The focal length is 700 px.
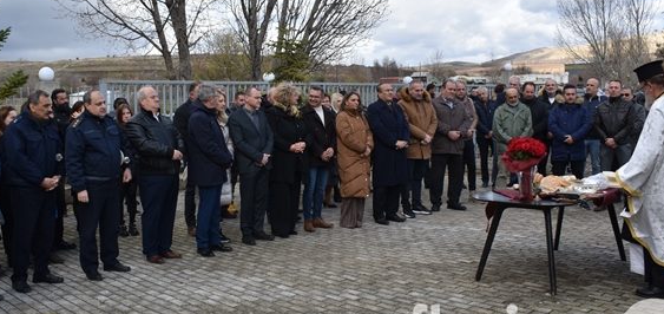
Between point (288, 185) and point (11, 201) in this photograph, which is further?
point (288, 185)

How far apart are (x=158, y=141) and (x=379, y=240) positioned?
305cm

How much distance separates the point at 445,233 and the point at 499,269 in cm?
209

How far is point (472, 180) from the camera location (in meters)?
13.4

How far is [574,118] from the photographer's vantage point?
464 inches

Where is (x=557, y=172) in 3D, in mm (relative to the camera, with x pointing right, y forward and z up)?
(3850, 12288, -276)

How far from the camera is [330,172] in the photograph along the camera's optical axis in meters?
10.8

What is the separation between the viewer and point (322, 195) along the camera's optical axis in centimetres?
976

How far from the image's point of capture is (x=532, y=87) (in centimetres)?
1234

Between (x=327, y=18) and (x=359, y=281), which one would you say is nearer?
(x=359, y=281)

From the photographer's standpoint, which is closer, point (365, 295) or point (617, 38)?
point (365, 295)

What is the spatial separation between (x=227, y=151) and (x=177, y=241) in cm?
161

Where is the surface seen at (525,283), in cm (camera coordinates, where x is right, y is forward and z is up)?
(182, 672, -120)

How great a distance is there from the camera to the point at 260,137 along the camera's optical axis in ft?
28.4

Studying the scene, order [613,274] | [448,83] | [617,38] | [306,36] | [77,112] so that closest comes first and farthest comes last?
[613,274] → [77,112] → [448,83] → [306,36] → [617,38]

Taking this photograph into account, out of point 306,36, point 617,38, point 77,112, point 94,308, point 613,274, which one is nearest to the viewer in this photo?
point 94,308

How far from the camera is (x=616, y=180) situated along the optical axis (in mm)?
6479

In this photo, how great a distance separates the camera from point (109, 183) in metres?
7.00

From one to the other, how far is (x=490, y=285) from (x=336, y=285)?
4.73 ft

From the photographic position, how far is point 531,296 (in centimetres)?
629

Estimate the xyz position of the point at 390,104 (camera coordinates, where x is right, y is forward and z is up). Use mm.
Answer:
(812, 9822, 726)

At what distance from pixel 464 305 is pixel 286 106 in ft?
13.2

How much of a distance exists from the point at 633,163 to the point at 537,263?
1617mm
